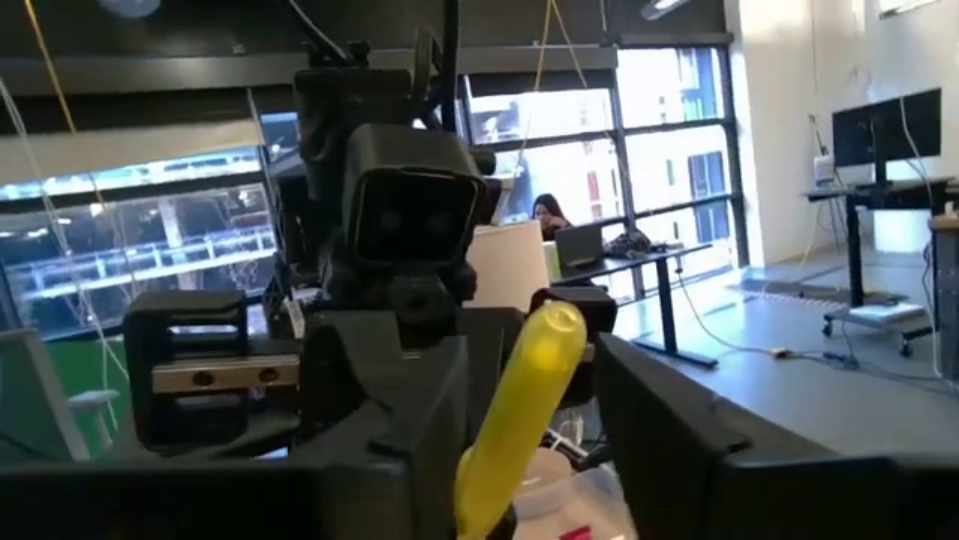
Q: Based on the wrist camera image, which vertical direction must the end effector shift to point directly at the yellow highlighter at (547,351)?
up
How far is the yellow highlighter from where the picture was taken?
3.4 inches
